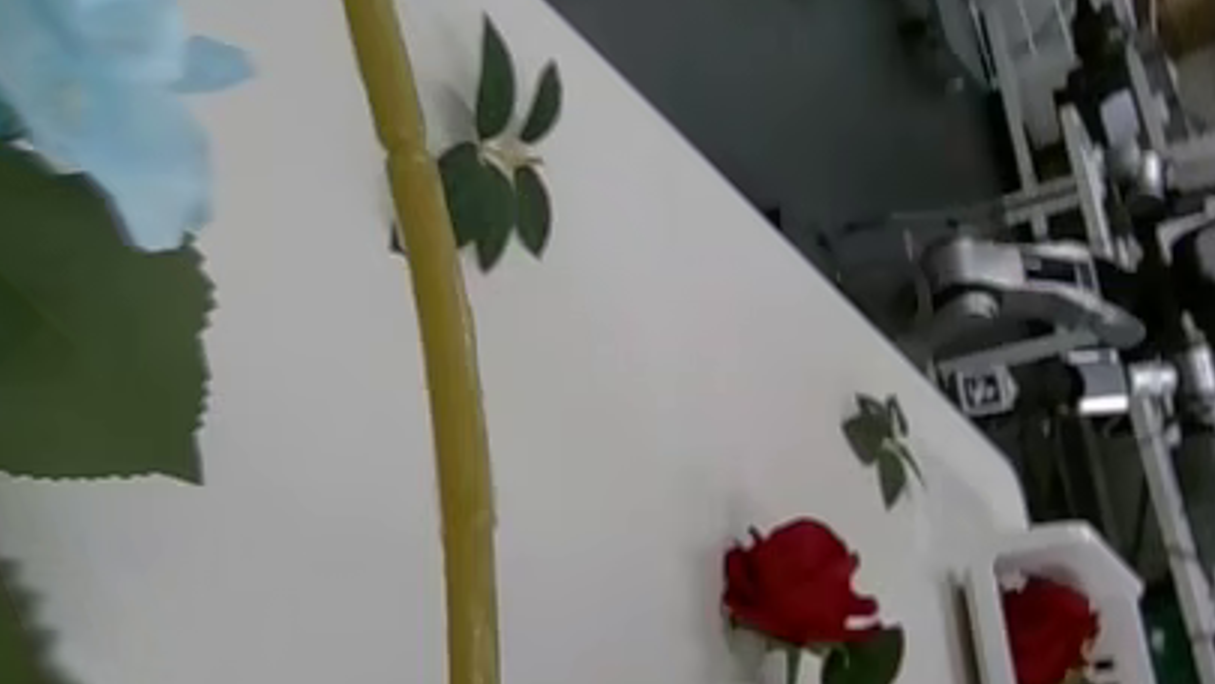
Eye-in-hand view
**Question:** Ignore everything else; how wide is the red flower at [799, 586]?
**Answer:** I'd estimate 2.7 inches.

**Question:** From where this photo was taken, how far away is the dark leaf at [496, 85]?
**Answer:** The depth is 22.4 inches.

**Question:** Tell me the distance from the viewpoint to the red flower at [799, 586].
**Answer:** Depth: 25.0 inches.

